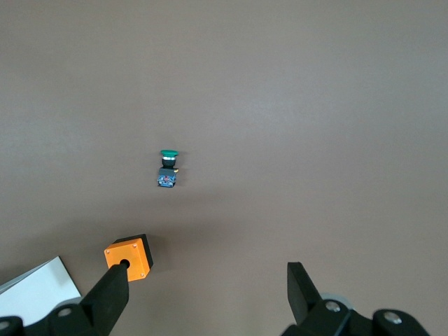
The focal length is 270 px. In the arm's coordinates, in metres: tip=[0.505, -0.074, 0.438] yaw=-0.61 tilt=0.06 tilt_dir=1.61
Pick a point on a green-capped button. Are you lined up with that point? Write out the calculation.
Green-capped button: pixel (169, 169)
Spot straight below the gripper: (226, 181)
Offset right in the image ~ -0.122 m
Offset up in the image ~ 0.031 m
Image right, in the arm's axes = (cos(yaw), sin(yaw)) = (cos(-0.61), sin(-0.61)) = (0.820, -0.573)
Image up, in the arm's axes = (-sin(yaw), cos(yaw)) = (0.573, 0.820)
Move = offset right * image right + offset up * image up = -0.122 * (0.820, -0.573) + 0.031 * (0.573, 0.820) = (-0.082, 0.095) m
Target = tip + move = (0.505, -0.074) + (-0.082, 0.095) = (0.423, 0.021) m
Distance to move = sqrt((-0.082)**2 + 0.095**2) = 0.125 m
Lined up (within 0.02 m)? 0.125 >= 0.02, so no
